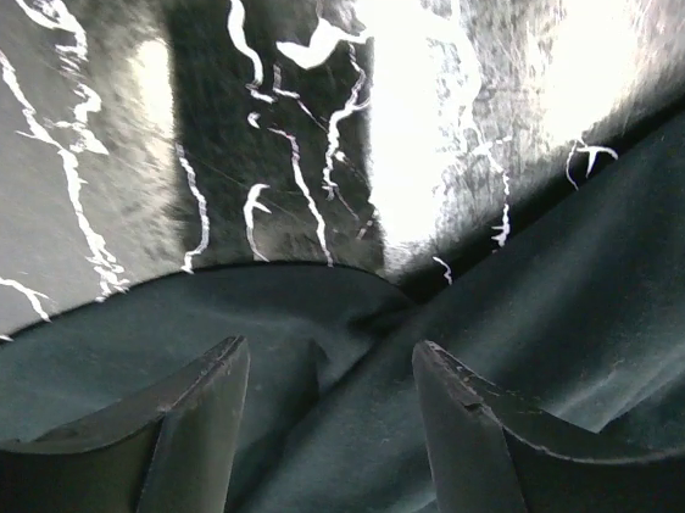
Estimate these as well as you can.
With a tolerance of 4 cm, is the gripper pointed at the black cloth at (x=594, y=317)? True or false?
False.
